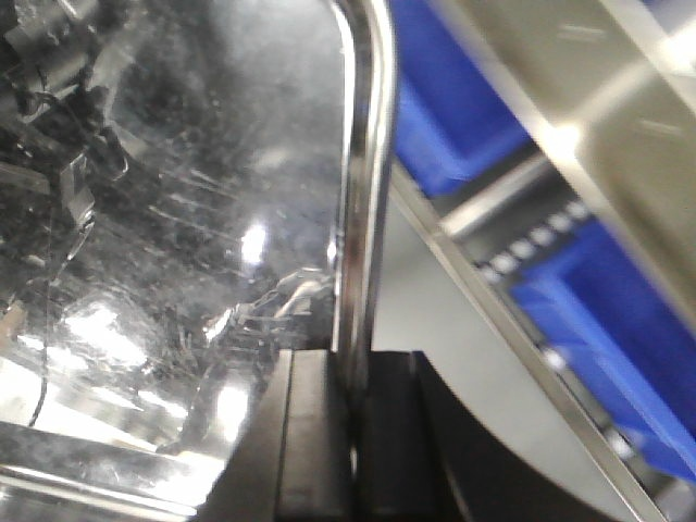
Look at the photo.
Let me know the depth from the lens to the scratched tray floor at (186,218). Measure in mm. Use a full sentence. The scratched tray floor at (186,218) lies at roughly 148 millimeters from the camera.
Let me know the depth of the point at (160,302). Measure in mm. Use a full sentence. The point at (160,302) lies at roughly 156 millimeters from the camera.
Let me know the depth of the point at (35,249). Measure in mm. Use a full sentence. The point at (35,249) lies at roughly 160 millimeters from the camera.
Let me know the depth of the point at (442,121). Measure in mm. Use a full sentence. The point at (442,121) lies at roughly 843 millimeters from the camera.
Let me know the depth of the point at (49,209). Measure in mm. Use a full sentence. The point at (49,209) lies at roughly 156 millimeters from the camera.
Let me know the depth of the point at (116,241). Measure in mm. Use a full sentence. The point at (116,241) lies at roughly 153 millimeters from the camera.
